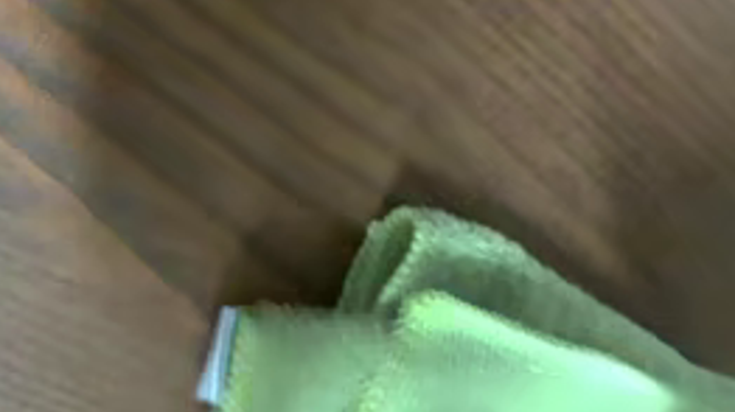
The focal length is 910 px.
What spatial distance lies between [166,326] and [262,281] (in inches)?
0.97

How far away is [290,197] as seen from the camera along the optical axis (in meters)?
0.22

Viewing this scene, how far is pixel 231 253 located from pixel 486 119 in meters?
0.08

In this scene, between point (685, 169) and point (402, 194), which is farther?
point (685, 169)

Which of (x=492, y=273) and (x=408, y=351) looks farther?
(x=492, y=273)

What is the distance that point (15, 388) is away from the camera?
19.3 centimetres

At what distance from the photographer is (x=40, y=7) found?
18.2 centimetres

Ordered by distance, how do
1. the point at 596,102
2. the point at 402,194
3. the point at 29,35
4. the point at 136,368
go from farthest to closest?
1. the point at 596,102
2. the point at 402,194
3. the point at 136,368
4. the point at 29,35

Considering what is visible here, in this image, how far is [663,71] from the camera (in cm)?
26.5

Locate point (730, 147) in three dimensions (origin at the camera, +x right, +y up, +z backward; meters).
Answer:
(0.109, 0.018, -0.282)

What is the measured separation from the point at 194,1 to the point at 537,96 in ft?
0.32

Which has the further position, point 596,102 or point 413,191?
point 596,102

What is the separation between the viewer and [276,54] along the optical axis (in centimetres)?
20.9

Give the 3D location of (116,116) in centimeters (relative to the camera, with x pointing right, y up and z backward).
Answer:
(-5.5, 1.9, -19.3)

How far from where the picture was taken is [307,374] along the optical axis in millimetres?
189

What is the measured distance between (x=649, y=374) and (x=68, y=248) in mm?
139

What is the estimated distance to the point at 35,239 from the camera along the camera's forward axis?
0.622 feet

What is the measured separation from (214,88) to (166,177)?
0.02 meters

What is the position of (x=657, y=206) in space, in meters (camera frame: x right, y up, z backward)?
(0.084, 0.000, -0.272)

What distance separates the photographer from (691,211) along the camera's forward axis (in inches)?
10.97

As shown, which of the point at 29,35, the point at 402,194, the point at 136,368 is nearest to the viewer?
the point at 29,35

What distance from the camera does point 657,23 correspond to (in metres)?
0.26

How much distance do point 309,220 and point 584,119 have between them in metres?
0.09
